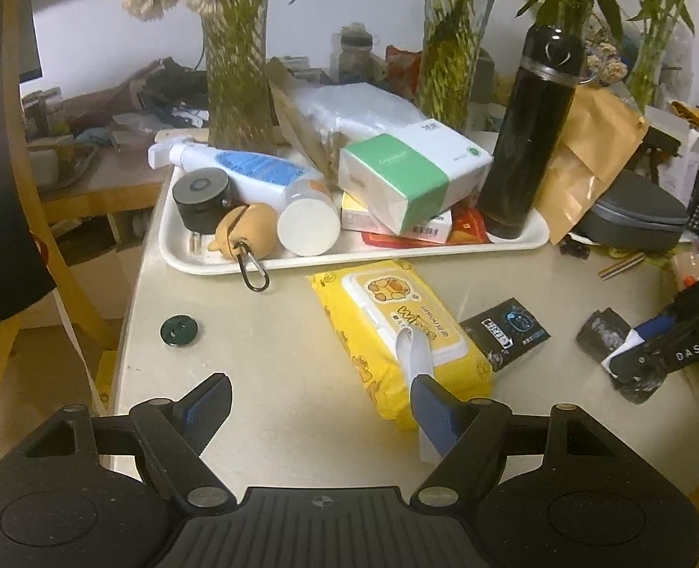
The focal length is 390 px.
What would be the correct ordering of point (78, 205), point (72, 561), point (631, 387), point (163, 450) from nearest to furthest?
1. point (72, 561)
2. point (163, 450)
3. point (631, 387)
4. point (78, 205)

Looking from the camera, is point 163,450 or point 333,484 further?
point 333,484

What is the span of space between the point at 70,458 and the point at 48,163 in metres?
0.736

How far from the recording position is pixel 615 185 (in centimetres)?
40.1

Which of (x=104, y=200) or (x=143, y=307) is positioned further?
(x=104, y=200)

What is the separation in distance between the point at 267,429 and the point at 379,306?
0.112 m

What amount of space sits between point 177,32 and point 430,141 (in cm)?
75.4

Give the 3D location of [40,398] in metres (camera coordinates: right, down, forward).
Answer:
(-0.691, 0.257, 0.643)

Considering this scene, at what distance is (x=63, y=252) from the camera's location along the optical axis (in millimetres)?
649

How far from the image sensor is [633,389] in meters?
0.263

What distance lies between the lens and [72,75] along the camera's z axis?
68.7 centimetres

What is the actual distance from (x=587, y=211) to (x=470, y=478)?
17.06 inches

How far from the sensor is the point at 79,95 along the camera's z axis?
0.715 meters

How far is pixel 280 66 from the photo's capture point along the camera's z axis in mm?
453

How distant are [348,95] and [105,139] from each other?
54.5 cm

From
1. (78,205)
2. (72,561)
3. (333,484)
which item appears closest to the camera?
(72,561)

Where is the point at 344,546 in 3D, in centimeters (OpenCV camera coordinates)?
(0.0, 3.9, 4.8)

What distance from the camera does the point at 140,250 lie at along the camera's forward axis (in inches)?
26.19

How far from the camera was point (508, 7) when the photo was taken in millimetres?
780

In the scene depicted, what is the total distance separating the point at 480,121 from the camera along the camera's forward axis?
71.6 centimetres

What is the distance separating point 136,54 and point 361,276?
0.872m

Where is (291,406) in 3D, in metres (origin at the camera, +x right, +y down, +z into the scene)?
(-0.039, 0.083, 0.254)

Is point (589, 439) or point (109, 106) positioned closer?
point (589, 439)
